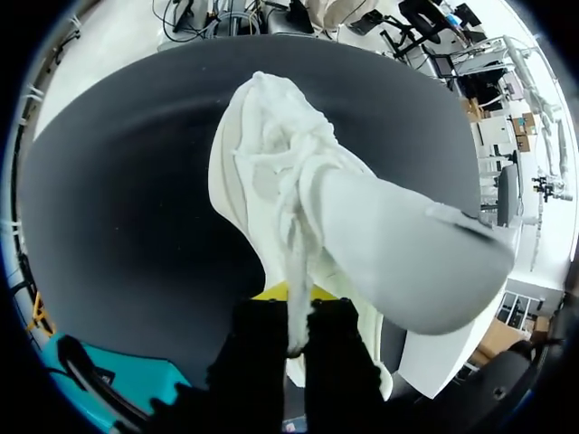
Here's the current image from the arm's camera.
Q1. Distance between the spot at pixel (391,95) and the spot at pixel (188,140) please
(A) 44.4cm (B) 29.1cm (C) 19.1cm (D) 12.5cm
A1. (B)

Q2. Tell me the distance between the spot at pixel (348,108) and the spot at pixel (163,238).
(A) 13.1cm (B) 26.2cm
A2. (B)

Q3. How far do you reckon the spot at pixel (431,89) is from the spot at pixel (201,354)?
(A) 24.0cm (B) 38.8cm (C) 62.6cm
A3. (C)

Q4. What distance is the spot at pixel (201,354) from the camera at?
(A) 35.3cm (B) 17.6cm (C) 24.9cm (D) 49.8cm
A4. (B)

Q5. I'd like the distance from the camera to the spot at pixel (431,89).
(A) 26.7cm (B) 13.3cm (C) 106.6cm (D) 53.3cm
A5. (A)

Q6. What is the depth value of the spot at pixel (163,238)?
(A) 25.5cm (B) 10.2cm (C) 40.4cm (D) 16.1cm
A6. (D)

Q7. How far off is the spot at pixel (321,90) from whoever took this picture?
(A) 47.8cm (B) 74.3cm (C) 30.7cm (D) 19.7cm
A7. (D)

